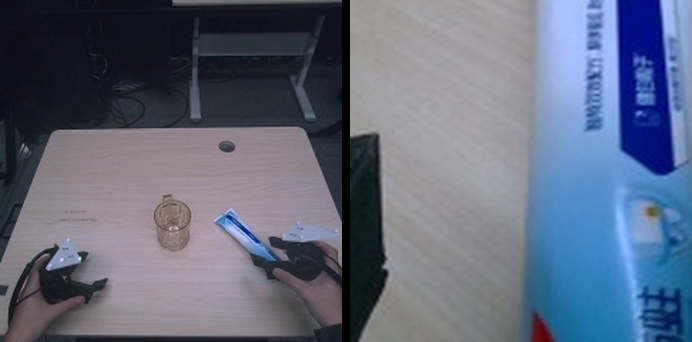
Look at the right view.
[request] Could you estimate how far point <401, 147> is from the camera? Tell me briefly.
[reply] About 17.1 cm.
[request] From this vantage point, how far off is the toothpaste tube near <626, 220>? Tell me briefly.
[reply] The depth is 12.6 cm.
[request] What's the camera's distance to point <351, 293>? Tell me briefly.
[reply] Close to 8.5 cm.
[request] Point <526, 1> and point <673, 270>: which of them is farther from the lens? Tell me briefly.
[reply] Point <526, 1> is further.
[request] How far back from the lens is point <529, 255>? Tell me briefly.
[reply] I'd say 13.3 cm.
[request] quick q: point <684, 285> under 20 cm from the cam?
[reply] Yes.
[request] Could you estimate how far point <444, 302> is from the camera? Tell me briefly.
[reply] Its depth is about 15.0 cm.
